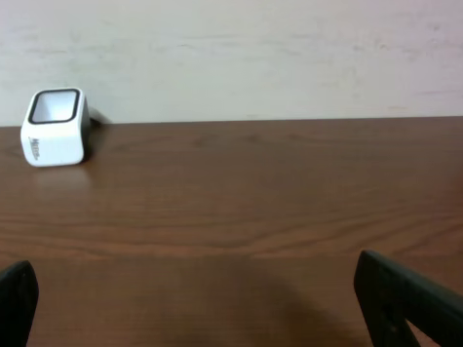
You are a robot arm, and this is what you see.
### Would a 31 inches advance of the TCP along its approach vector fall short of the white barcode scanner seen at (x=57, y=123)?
no

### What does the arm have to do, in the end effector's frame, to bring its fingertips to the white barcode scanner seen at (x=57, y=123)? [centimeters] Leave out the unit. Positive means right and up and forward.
(-19.7, -5.8, 37.7)

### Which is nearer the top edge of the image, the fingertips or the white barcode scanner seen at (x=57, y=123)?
the white barcode scanner seen at (x=57, y=123)

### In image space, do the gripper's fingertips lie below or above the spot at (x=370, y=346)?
above

